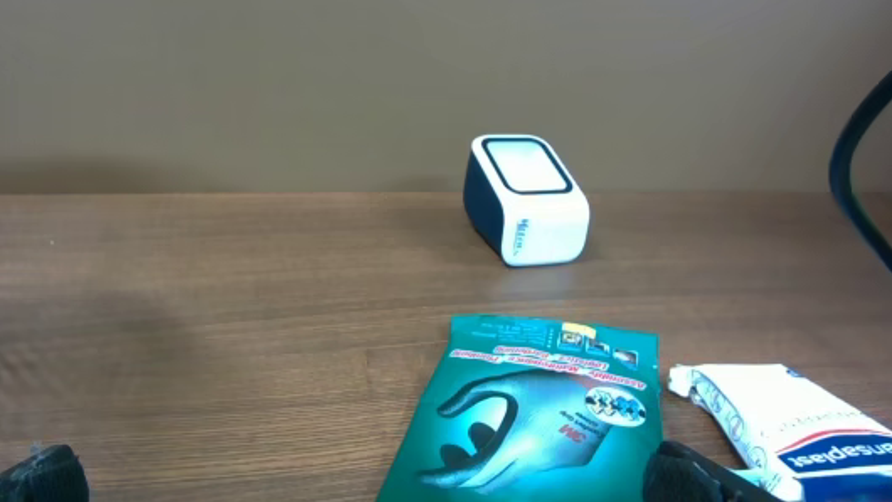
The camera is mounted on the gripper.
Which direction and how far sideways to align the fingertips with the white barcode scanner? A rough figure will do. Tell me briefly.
14 cm to the right, approximately.
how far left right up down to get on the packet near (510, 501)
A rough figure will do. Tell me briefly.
Jog 7 cm to the right and 14 cm down.
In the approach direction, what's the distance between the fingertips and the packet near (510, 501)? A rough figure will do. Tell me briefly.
The packet near (510, 501) is 12 cm ahead.
